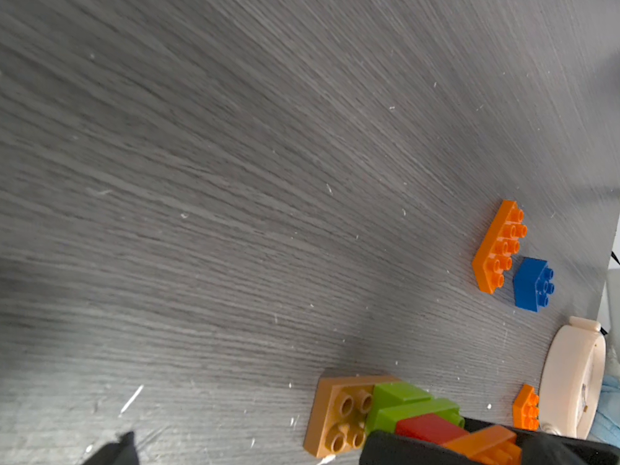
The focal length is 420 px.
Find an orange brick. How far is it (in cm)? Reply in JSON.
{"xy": [499, 247], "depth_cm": 30.6}
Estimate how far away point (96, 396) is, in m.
0.126
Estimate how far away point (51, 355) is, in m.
0.115
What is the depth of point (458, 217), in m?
0.279
